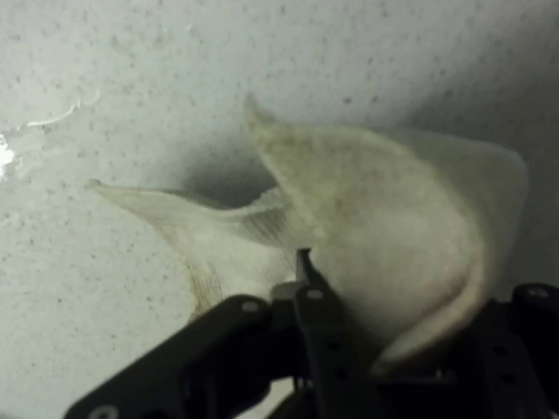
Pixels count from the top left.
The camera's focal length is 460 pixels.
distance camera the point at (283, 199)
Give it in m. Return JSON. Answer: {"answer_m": 0.167}
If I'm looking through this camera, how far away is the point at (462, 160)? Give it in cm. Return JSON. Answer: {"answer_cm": 13.6}
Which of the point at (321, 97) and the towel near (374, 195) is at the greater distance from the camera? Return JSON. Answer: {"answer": "point at (321, 97)"}
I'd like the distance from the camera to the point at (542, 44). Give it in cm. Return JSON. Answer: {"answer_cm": 16.5}
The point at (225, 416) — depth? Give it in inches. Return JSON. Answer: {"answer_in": 4.4}
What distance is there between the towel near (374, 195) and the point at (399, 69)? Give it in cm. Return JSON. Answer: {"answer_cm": 5.7}
